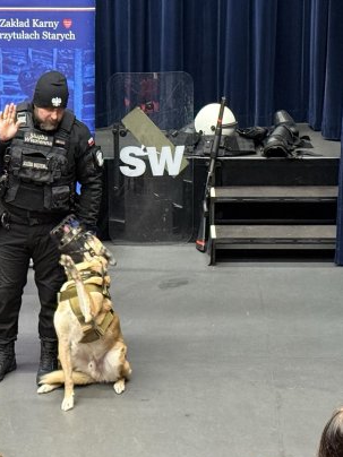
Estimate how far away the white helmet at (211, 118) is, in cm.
876.6
